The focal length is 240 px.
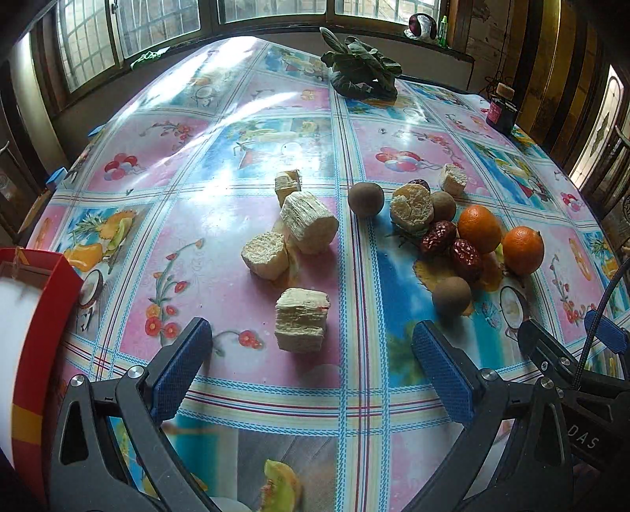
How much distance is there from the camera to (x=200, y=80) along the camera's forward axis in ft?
0.866

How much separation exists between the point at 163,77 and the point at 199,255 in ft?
1.212

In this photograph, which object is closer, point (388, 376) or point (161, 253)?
point (388, 376)

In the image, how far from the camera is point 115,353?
9.9 cm

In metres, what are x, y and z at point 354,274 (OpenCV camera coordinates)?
(0.023, 0.009, 0.132)

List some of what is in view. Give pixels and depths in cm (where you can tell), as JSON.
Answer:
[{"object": "red box", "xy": [36, 315]}, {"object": "flowered tablecloth", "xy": [236, 150], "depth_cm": 20.9}]

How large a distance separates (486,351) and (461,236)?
0.240 ft

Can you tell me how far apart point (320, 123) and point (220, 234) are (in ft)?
0.577

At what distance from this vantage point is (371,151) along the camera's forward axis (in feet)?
0.672

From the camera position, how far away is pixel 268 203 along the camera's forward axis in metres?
0.164

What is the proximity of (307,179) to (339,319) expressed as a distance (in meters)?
0.110

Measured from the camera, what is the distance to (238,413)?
3.53 inches

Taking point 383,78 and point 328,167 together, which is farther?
point 383,78

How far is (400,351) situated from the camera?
107 millimetres

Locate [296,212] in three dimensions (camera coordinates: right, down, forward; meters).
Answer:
(-0.008, -0.023, 0.125)

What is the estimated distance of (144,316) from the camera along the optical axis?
115 mm

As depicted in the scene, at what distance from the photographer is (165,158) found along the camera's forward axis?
0.212m

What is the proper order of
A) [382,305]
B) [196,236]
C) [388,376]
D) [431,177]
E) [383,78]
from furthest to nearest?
[383,78]
[431,177]
[196,236]
[382,305]
[388,376]
